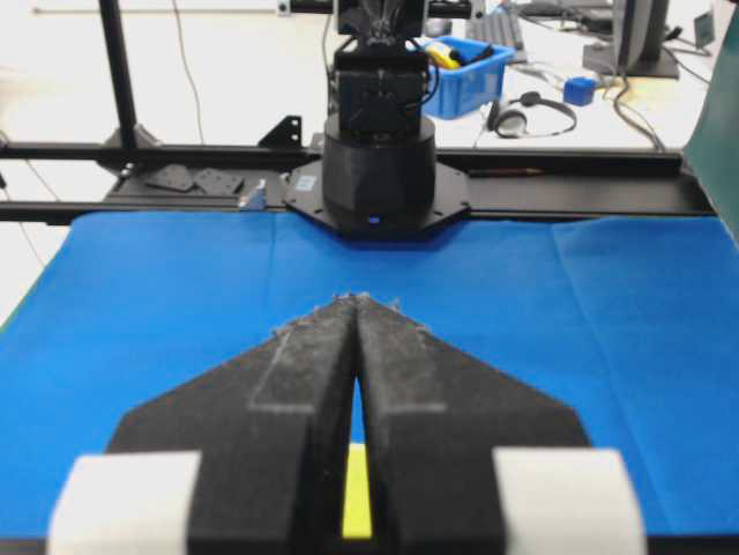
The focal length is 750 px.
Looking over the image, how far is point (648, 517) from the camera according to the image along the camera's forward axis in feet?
0.253

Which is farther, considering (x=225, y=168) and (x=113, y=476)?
(x=225, y=168)

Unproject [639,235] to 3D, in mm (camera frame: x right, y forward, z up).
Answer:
(274, 750, 53)

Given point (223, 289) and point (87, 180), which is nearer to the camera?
point (223, 289)

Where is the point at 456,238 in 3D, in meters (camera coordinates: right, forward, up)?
(0.091, 0.748, 0.049)

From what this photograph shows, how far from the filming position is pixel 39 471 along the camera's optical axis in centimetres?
7.8

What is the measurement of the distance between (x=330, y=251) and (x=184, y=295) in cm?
14.8

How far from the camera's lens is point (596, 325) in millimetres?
616

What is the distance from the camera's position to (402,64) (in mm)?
652

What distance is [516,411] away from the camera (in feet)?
0.291

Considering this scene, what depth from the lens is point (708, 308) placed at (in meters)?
0.638

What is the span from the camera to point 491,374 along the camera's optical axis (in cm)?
10.2

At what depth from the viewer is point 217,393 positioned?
0.315 ft

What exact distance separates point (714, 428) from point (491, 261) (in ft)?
0.853

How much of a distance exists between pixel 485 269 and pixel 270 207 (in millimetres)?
259

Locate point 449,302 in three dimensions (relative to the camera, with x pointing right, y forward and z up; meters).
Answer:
(0.073, 0.648, -0.012)

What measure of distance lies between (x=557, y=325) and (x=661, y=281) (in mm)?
128

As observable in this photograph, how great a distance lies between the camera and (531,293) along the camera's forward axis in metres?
0.662

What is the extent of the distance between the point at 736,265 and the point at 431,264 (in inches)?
11.23

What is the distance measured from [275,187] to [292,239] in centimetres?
13.7

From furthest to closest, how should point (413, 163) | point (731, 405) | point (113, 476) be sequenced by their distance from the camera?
1. point (413, 163)
2. point (731, 405)
3. point (113, 476)

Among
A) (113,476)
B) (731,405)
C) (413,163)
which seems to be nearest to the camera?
(113,476)

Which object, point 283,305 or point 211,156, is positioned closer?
point 283,305
